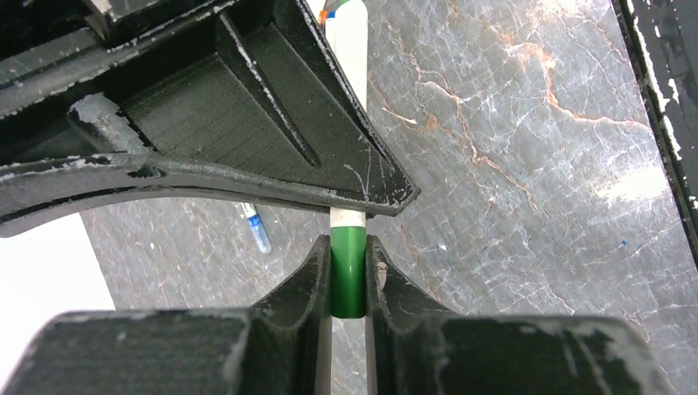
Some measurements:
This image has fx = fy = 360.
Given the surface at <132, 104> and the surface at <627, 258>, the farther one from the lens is the surface at <627, 258>.
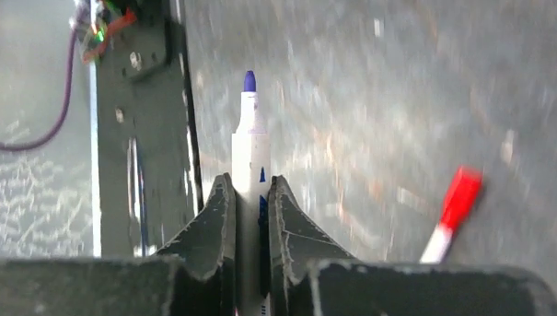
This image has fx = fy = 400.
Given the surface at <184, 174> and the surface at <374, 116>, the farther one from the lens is the surface at <184, 174>.
